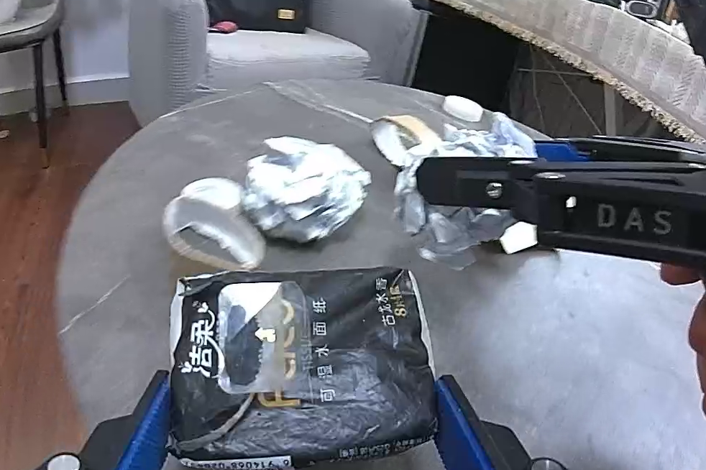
**Q: distance between the pale cloth @ (656, 70) and the grey armchair @ (364, 27)? Roughly is fine.**
Around 79 centimeters

**In this image, is the black packet @ (341, 335) narrower than 10 centimeters? Reply YES or NO.**
YES

